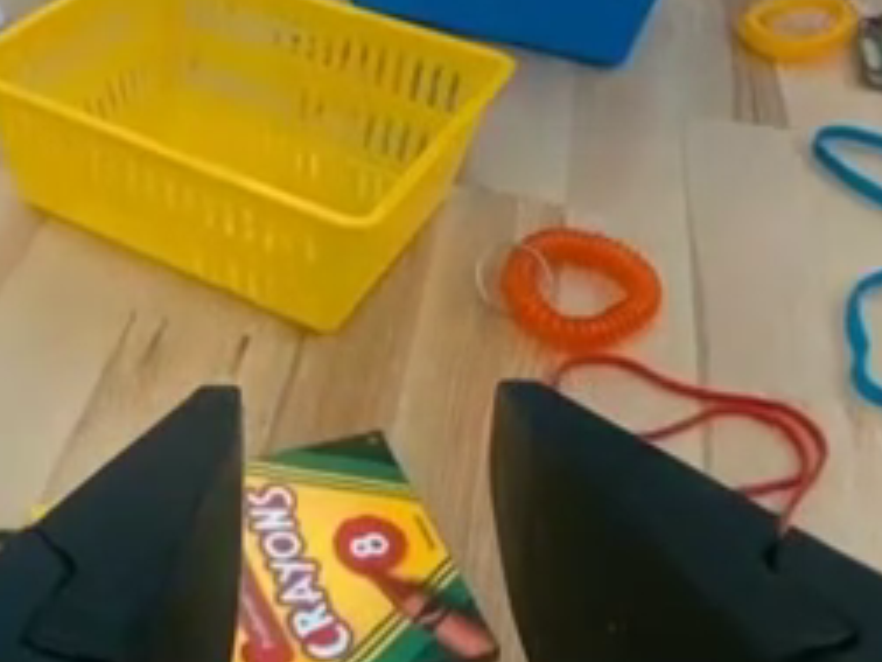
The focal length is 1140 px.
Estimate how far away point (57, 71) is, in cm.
40.9
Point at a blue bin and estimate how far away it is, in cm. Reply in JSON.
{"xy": [561, 1], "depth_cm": 48.1}
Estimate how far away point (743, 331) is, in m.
0.36
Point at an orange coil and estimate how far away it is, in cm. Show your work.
Pixel: (561, 246)
Edges: (502, 272), (654, 310)
Apparent span = √((654 − 502)² + (310 − 272)²) = 157 px
Physical span ≈ 5.0 cm
Depth = focal length × physical span / apparent span = 1140 × 5.0 / 157 = 36.3 cm
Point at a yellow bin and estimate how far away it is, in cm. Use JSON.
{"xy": [236, 120], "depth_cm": 44.1}
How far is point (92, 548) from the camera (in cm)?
7.1
